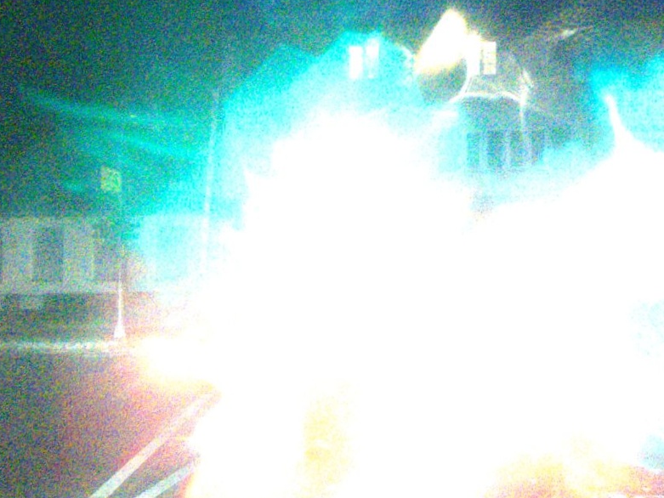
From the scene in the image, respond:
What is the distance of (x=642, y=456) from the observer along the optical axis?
1136cm

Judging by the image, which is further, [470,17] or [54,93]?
[54,93]

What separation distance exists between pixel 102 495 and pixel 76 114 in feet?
205

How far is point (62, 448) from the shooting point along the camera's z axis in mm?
13231

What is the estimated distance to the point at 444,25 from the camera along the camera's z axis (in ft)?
157

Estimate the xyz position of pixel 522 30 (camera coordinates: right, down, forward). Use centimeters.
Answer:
(665, -727, 4776)

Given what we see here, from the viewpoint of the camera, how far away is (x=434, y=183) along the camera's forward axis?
158 feet

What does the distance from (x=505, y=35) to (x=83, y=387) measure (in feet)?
62.4

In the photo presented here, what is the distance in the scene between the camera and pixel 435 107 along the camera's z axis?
48.2 meters

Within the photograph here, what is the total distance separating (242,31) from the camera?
1951 inches

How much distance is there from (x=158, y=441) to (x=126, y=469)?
7.04 feet

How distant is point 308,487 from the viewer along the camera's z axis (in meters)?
7.23

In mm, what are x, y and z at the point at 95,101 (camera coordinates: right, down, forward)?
(-12396, -7384, 72936)

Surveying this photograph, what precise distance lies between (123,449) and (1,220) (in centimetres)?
3800

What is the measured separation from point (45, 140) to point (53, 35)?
500 cm

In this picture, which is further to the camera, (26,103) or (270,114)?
(26,103)

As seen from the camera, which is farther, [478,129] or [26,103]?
[26,103]

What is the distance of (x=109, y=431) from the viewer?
1505 centimetres

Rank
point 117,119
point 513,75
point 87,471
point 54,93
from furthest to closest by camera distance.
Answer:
1. point 117,119
2. point 54,93
3. point 513,75
4. point 87,471

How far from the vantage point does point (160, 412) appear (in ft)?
55.7

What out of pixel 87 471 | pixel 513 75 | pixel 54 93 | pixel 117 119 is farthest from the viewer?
pixel 117 119

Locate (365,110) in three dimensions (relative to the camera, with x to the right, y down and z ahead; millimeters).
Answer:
(1196, -4657, 48736)

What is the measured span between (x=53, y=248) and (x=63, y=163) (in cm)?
1253
